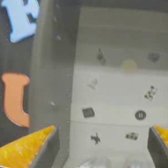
How much is the distance from pixel <104, 42> to pixel <127, 68>? In cm, please. Roughly is fine. Leave out the unit.

13

Depth of pixel <19, 71> from the viewer? In cm, please. Roughly is fine. Leave out the unit.

82

Estimate the distance between the camera and pixel <127, 68>. In cm, please. Roughly is fine. Leave out the unit.

57

how far away is pixel <86, 144> from the camera in this shot
In cm, please. Roughly is fine. Leave out the unit.

61

